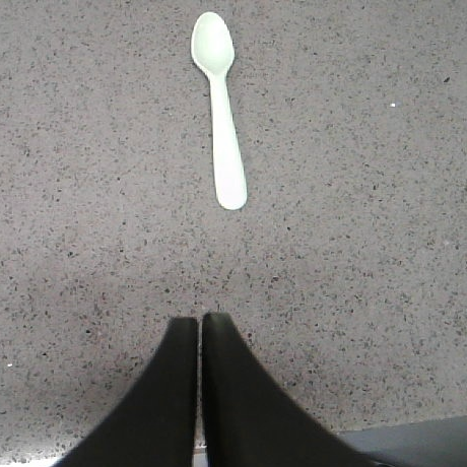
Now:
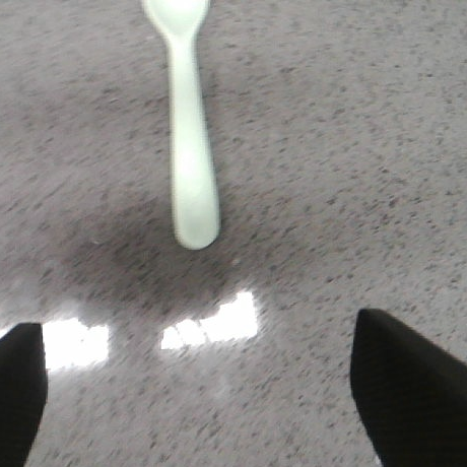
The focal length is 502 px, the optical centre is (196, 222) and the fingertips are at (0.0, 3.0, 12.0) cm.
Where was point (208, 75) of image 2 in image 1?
[236, 101]
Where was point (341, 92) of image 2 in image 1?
[330, 114]
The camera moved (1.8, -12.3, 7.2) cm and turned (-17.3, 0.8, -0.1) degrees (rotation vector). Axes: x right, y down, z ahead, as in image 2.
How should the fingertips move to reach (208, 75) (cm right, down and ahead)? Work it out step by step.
Same point in image 1: (236, 101)
Lens distortion: small
Corrected for the turn = (236, 101) rotated by (17.3, -0.8, 0.1) degrees = (234, -78)
Shift in y = -78 - 75 = -153 px
Pixels from centre = -78 - 222 = -300 px
Depth = (focal length * move down - pixels from centre * move ahead) / shift = (502 * (-12.3) - (-300) * 7.2) / (-153) = (-6174.6 - (-2160)) / (-153) = -4014.6 / (-153) = 26.2 cm
Right of the camera = (x - centre x) * depth / focal length = (208 - 196) * 26.2 / 502 = 0.6 cm
Down from the camera = (y - centre y) * depth / focal length = (75 - 222) * 26.2 / 502 = -7.7 cm
From the fingertips = (right, down, depth) - fingertips = (0.6, -7.7, 26.2) - (0.0, 3.0, 12.0) = (0.6, -10.7, 14.2) cm
Between the fingers? no
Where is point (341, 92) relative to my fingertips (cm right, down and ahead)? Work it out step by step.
Same point in image 1: (330, 114)
Lens distortion: small
Corrected for the turn = (330, 114) rotated by (17.3, -0.8, 0.1) degrees = (339, -60)
Shift in y = -60 - 92 = -152 px
Pixels from centre = -60 - 222 = -282 px
Depth = (focal length * move down - pixels from centre * move ahead) / shift = (502 * (-12.3) - (-282) * 7.2) / (-152) = (-6174.6 - (-2030.4)) / (-152) = -4144.2 / (-152) = 27.3 cm
Right of the camera = (x - centre x) * depth / focal length = (341 - 196) * 27.3 / 502 = 7.9 cm
Down from the camera = (y - centre y) * depth / focal length = (92 - 222) * 27.3 / 502 = -7.1 cm
From the fingertips = (right, down, depth) - fingertips = (7.9, -7.1, 27.3) - (0.0, 3.0, 12.0) = (7.9, -10.1, 15.3) cm
Between the fingers? no
